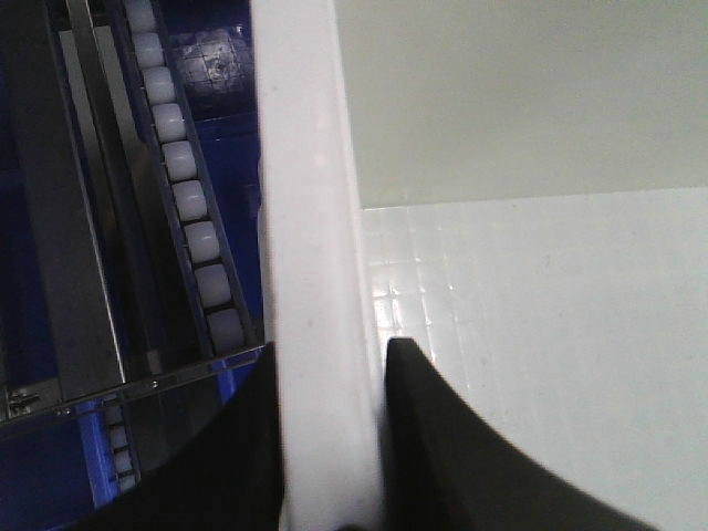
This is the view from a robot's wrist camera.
Depth-wise, the spot at pixel (x=548, y=404) exceeds the spot at pixel (x=364, y=285) by 20.9 centimeters.
The photo places the spot at pixel (x=330, y=114) at a depth of 10.6 centimeters.
In the comparison between the spot at pixel (x=572, y=141) and the spot at pixel (x=423, y=395), the closer to the camera is the spot at pixel (x=423, y=395).
Looking at the spot at pixel (x=342, y=417) and the spot at pixel (x=573, y=65), the camera sits closer to the spot at pixel (x=342, y=417).
From the spot at pixel (x=364, y=285) to the spot at pixel (x=423, y=395) it is 2.1 centimeters.
As the crow flies, the spot at pixel (x=548, y=404) to the spot at pixel (x=330, y=114) is 25.8 centimeters.
